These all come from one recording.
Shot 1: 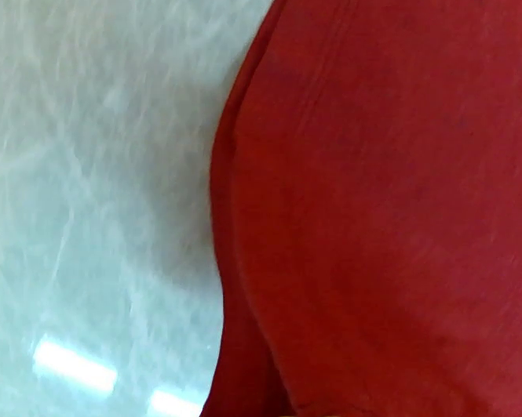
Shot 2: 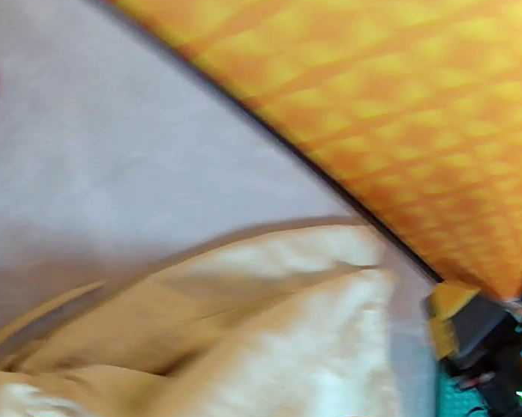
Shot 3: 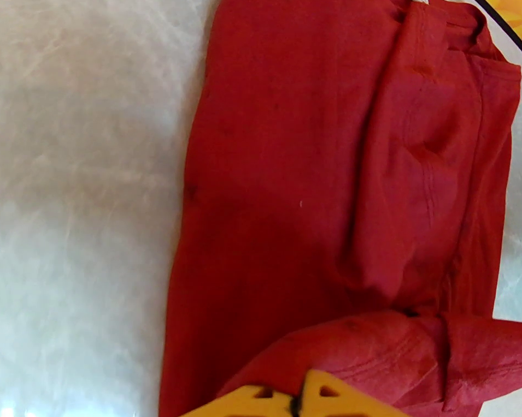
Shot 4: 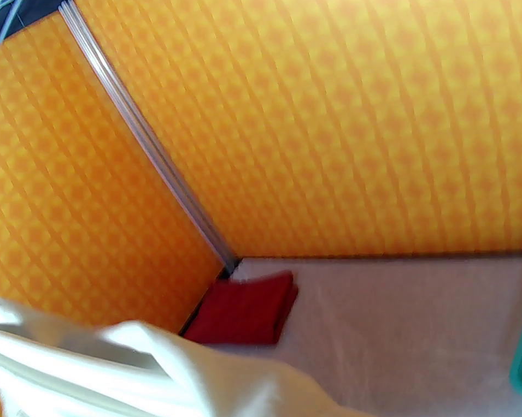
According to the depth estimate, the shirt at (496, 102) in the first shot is 193 millimetres from the camera.
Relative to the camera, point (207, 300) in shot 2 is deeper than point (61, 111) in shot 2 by 61 millimetres.
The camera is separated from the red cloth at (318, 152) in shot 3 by 179 millimetres.
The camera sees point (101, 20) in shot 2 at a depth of 294 millimetres.
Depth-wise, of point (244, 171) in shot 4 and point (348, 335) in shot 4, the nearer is point (348, 335) in shot 4.
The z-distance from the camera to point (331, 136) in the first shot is 185 millimetres.
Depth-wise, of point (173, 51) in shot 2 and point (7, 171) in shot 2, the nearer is point (7, 171) in shot 2.
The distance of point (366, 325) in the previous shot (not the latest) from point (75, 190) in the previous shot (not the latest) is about 132 millimetres.
